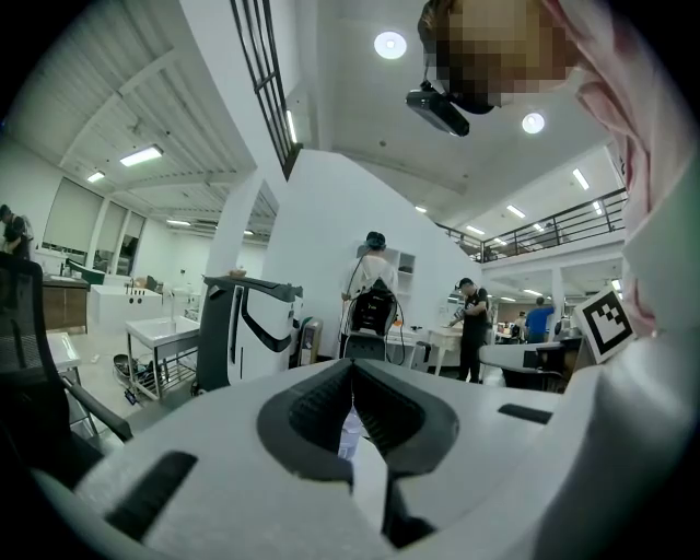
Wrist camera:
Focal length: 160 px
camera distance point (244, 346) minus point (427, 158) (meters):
-3.53
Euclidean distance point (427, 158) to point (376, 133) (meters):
1.86
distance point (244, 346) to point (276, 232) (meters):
2.00
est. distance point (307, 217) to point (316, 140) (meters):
3.29
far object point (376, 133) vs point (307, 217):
point (376, 133)
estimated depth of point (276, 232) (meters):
2.49
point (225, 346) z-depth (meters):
0.96
